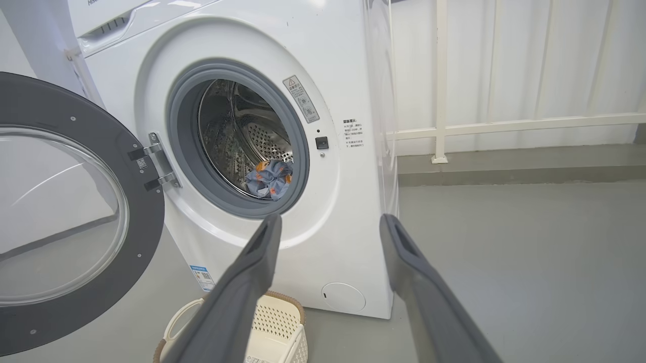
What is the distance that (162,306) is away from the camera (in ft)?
2.36

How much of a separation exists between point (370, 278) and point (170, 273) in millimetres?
743

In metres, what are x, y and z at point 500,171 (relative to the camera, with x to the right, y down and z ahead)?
(0.703, -0.028, 0.960)

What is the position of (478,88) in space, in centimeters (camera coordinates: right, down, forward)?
(62.2, -36.2, 97.3)

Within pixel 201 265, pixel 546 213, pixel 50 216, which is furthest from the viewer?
pixel 50 216

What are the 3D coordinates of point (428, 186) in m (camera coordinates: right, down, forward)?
(0.469, 0.036, 1.090)

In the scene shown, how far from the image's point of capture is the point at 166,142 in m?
0.52

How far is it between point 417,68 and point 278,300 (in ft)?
3.24

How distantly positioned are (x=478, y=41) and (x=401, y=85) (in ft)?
1.03

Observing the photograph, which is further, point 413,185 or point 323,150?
point 413,185

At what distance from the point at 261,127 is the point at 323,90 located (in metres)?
0.43

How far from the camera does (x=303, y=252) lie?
0.52m

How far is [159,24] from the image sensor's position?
39.3 cm

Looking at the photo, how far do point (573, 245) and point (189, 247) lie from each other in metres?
1.04

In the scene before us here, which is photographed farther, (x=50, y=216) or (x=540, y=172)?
(x=50, y=216)

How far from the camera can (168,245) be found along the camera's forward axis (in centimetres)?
101.7

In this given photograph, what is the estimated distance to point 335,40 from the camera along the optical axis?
1.090 ft

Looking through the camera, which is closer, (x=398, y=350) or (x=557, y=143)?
(x=398, y=350)

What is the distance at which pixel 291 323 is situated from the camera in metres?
0.51

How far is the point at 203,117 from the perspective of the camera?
56.2 centimetres

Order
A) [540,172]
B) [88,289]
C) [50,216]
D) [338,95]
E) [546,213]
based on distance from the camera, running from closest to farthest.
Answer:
[338,95]
[88,289]
[546,213]
[540,172]
[50,216]

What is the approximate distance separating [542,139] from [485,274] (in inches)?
30.18

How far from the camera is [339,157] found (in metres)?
0.41
